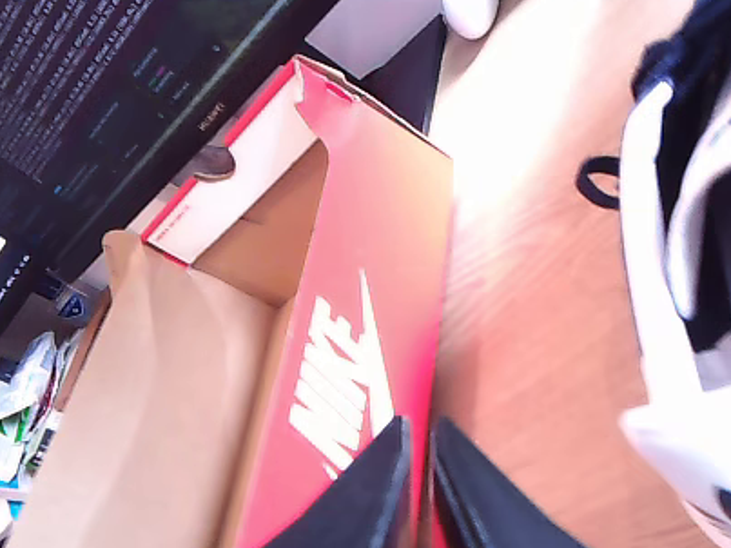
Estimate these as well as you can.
**Which is farther from the spot the photo was taken from, the point at <80, 229> or the point at <396, 251>?**
the point at <80, 229>

**What distance is there between the point at <396, 251> and the point at <302, 11>?**
about 16.8 cm

**is the camera less than 88 cm away from the point at <575, 124>
True or false?**
true

**How far is the point at <80, 229> away from the point at <686, 352>?**
about 59.6 cm

**closer one? the point at <350, 60> / the point at <302, 11>**
the point at <302, 11>

**I want to know how far the point at <686, 352> is from the camera.**
about 20.0 cm

**How far are the point at <552, 216> and the point at <575, 124> from each other?**
about 5.6 cm

